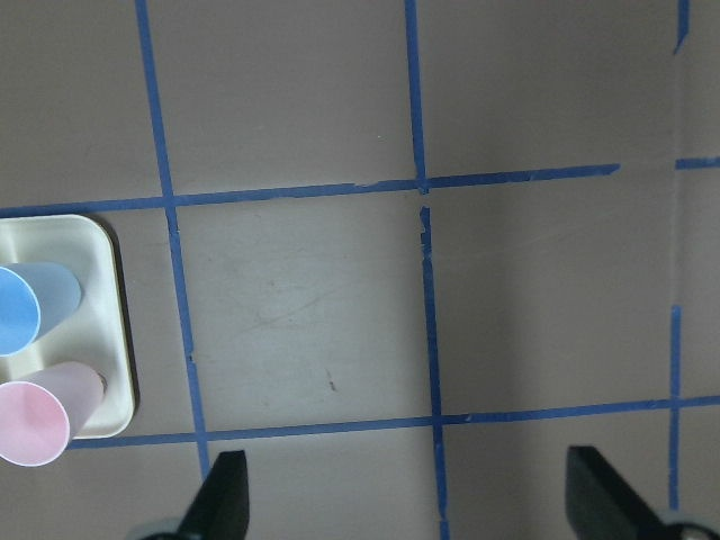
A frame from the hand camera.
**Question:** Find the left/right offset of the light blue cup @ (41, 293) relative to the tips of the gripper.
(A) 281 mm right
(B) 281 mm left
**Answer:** B

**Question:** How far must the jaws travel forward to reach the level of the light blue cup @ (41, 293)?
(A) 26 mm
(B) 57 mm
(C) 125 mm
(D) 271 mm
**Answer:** D

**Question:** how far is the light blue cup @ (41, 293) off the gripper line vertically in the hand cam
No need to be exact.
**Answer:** 9 mm up

